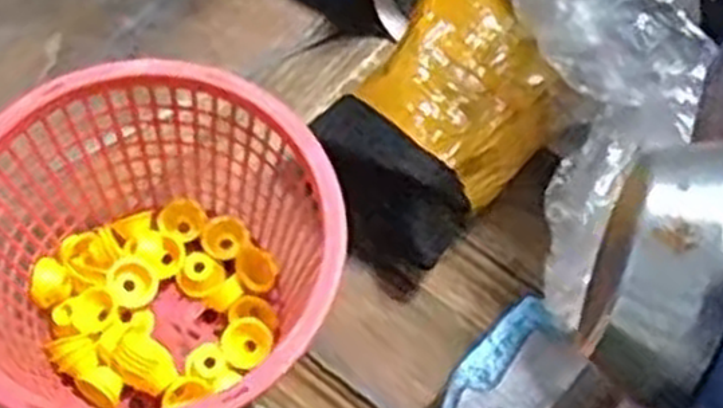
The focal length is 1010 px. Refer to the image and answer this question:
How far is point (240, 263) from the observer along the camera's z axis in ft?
1.700

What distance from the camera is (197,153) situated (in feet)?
1.663

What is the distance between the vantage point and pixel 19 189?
47.2 cm

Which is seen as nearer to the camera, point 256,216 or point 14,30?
point 256,216

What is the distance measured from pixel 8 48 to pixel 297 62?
0.554 ft

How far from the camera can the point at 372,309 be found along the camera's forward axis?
52.3cm

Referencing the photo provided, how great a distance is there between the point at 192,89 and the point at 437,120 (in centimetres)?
12.2

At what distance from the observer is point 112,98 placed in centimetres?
46.8

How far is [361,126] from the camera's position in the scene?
1.674ft

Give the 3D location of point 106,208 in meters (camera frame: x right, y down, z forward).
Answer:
(-0.132, 0.002, 0.520)

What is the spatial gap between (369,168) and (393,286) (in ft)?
0.218

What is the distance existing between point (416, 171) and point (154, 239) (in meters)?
0.139

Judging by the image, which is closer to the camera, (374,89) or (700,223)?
(700,223)

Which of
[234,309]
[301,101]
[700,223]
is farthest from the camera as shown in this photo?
[301,101]

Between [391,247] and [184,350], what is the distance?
117 mm

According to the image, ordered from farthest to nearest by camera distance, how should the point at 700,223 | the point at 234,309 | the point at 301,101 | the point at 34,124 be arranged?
the point at 301,101 → the point at 234,309 → the point at 34,124 → the point at 700,223

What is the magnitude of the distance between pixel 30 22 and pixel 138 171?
0.149 meters

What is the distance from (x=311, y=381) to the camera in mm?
503

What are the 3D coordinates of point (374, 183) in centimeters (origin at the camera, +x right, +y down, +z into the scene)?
(0.7, -1.0, 50.8)

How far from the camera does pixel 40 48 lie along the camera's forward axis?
1.903 feet

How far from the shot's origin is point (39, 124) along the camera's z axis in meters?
0.456

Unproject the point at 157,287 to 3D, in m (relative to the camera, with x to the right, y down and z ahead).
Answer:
(-0.105, 0.043, 0.516)
